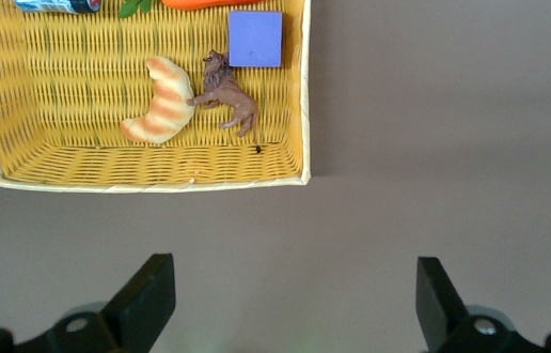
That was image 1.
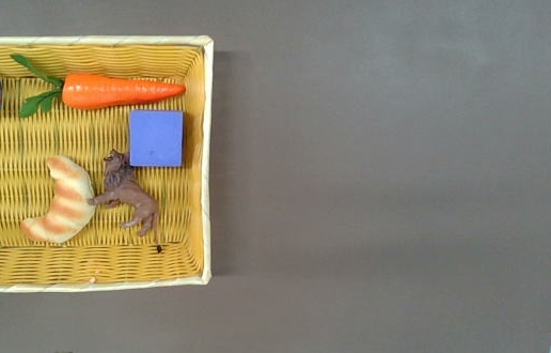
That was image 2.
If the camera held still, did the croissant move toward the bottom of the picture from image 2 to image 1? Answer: No.
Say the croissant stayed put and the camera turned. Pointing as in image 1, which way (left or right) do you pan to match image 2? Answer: Right.
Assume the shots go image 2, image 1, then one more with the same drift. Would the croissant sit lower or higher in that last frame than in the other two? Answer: Higher.
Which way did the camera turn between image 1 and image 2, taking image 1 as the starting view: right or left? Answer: Right.
